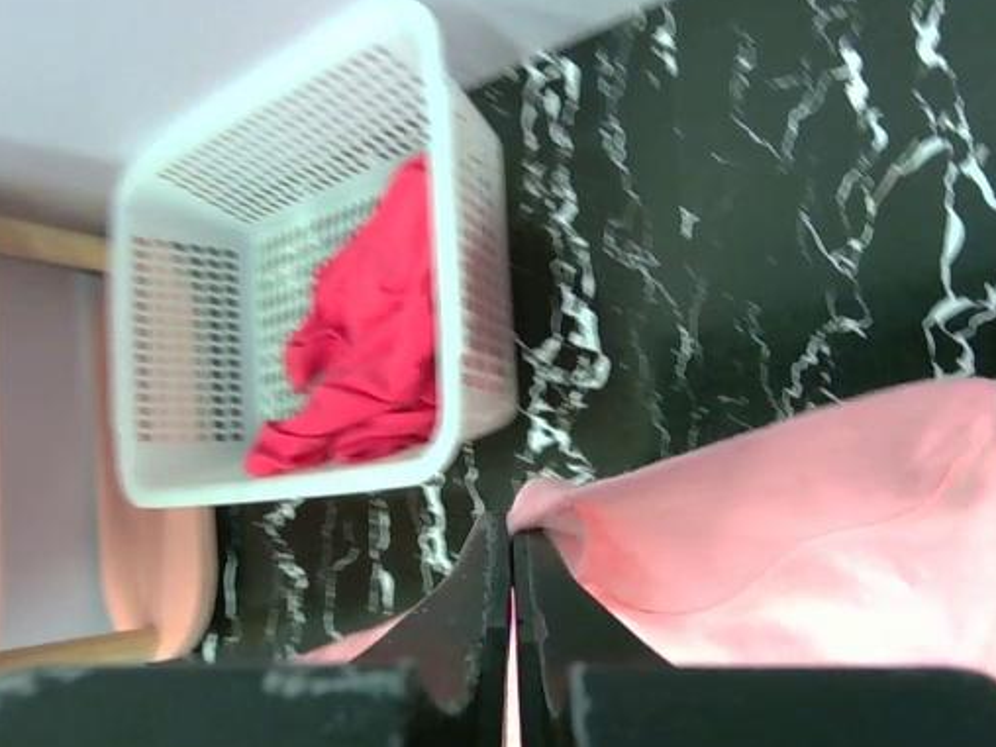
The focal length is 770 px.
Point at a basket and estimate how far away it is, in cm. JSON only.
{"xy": [263, 181], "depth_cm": 58.1}
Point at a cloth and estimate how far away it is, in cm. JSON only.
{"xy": [359, 355], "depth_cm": 48.2}
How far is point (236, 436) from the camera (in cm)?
63.2
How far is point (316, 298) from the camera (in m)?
0.562
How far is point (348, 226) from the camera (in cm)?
57.9
